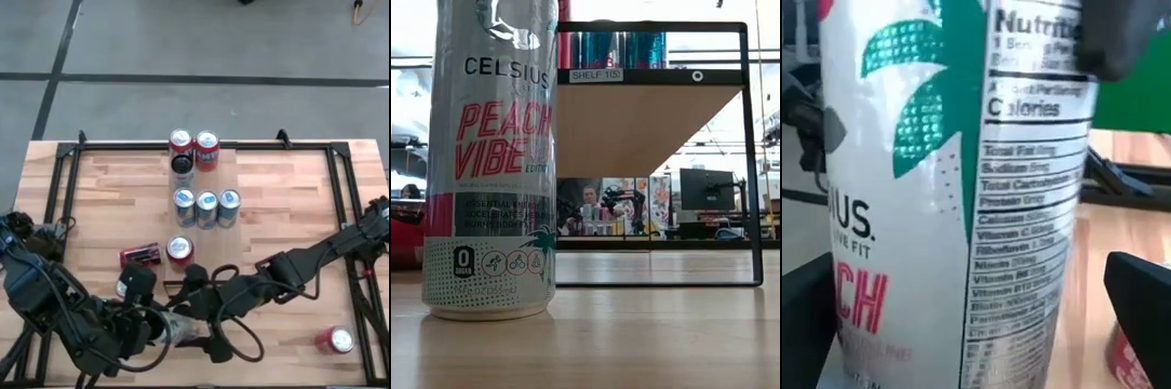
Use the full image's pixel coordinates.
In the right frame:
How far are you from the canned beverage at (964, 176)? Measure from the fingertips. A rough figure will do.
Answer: 0.05 m
